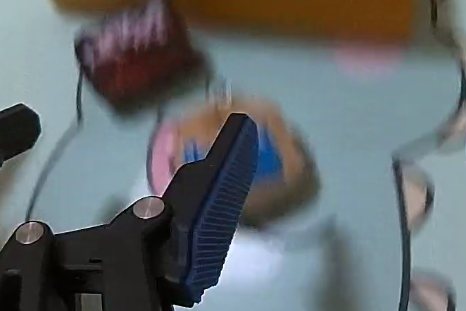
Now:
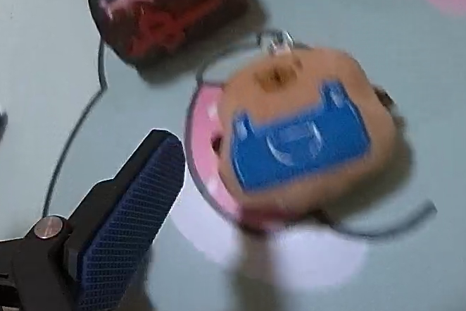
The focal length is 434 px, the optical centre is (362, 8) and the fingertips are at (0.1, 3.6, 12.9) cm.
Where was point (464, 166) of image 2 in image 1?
[360, 197]
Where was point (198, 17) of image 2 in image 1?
[161, 69]
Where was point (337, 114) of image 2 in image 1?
[263, 151]
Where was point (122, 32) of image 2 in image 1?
[101, 78]
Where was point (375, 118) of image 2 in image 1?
[291, 155]
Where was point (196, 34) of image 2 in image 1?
[158, 79]
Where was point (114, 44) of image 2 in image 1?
[95, 86]
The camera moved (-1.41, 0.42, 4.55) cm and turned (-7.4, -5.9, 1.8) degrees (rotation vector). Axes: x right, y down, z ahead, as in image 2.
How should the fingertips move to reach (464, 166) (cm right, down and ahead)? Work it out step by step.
Same point in image 1: (360, 197)
Lens distortion: too large to triangulate
Depth by eye ~ 13.6 cm
Right of the camera ~ 3.4 cm
Down from the camera ~ 5.3 cm
Offset = (right, down, depth) - fingertips = (3.4, 5.3, 13.6) - (0.1, 3.6, 12.9) = (3.3, 1.7, 0.7) cm
Between the fingers? maybe
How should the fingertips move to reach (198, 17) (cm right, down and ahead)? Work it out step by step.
Same point in image 1: (161, 69)
Lens distortion: too large to triangulate
Depth by eye ~ 15.9 cm
Right of the camera ~ -6.3 cm
Down from the camera ~ 0.4 cm
Offset = (right, down, depth) - fingertips = (-6.3, 0.4, 15.9) - (0.1, 3.6, 12.9) = (-6.4, -3.2, 3.0) cm
Between the fingers? no
